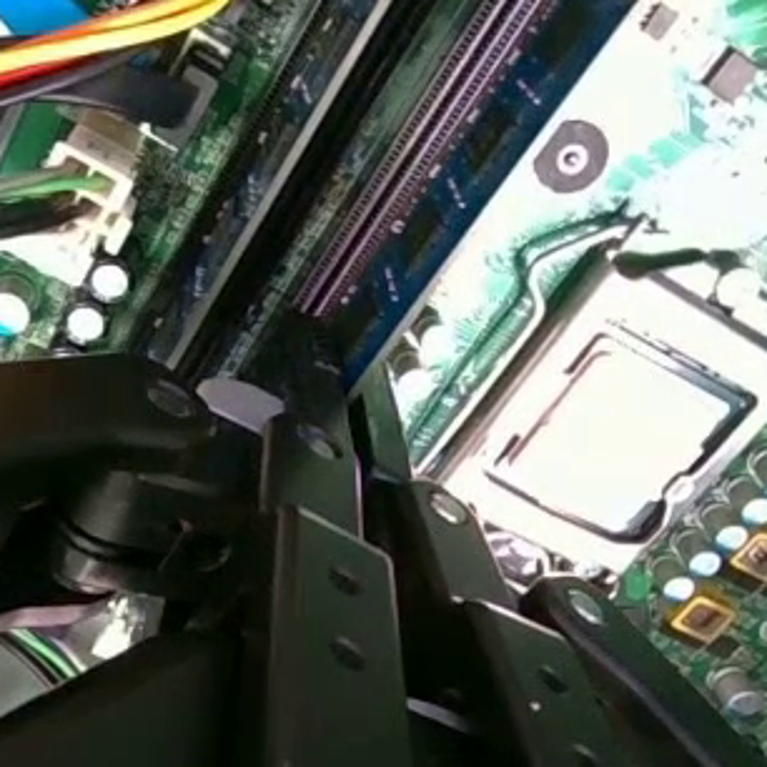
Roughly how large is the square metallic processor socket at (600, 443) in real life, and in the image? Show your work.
True size ≈ 5.4 cm
Edge pixels: (528, 540), (708, 302)
Size in pixels = √((708 - 528)² + (540 - 302)²) = 298 px
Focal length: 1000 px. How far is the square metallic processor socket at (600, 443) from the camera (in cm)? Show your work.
Depth = focal length · true size / size in pixels = 1000 · 5.4 / 298 = 18.1 cm
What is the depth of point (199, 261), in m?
0.15
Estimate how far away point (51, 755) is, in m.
0.07
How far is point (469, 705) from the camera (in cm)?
9.7
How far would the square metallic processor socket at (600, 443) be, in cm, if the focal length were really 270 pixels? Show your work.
Depth = focal length · true size / size in pixels = 270 · 5.4 / 298 = 4.9 cm
